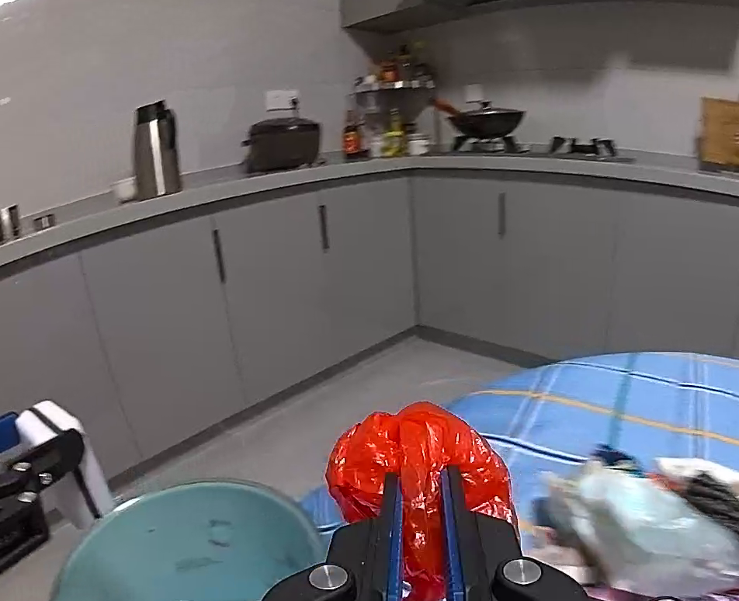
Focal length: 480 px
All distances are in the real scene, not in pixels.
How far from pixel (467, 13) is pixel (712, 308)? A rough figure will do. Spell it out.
One hundred seventy-two centimetres
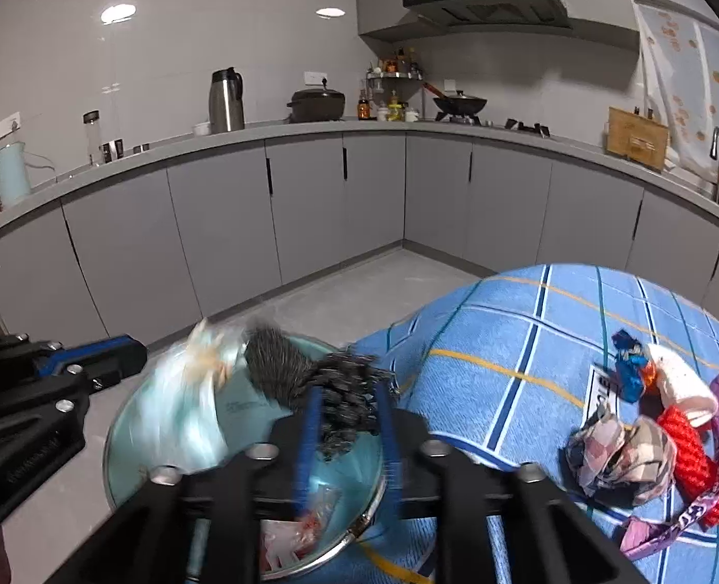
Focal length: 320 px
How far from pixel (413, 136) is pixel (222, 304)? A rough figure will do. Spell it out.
One hundred twenty-nine centimetres
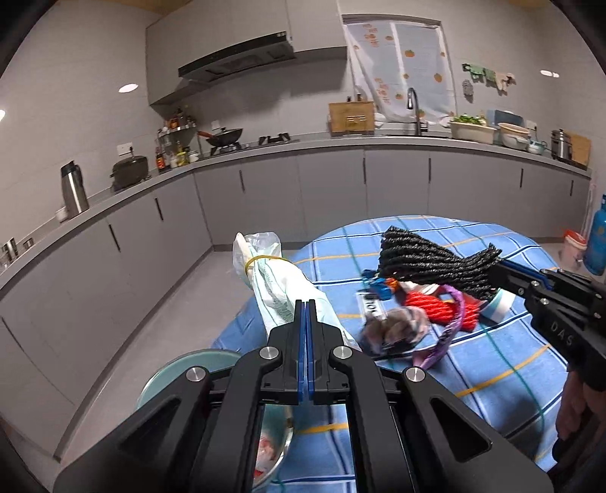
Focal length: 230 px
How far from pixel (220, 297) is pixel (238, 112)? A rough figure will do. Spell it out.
One hundred sixty-one centimetres
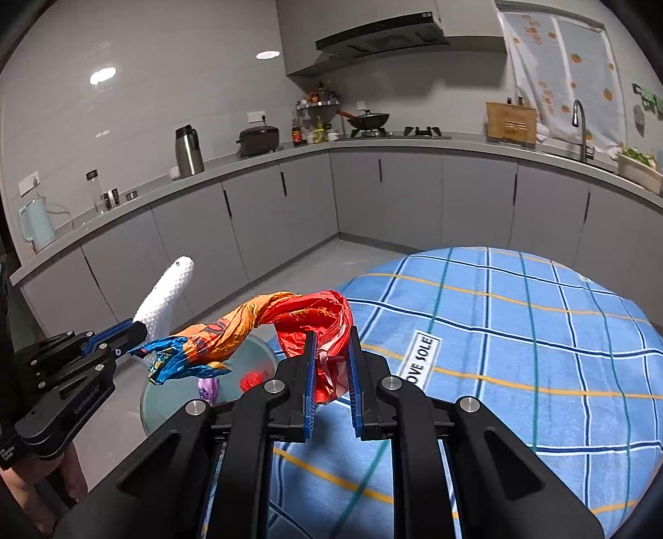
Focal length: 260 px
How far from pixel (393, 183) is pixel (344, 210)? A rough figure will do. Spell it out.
Forty-eight centimetres
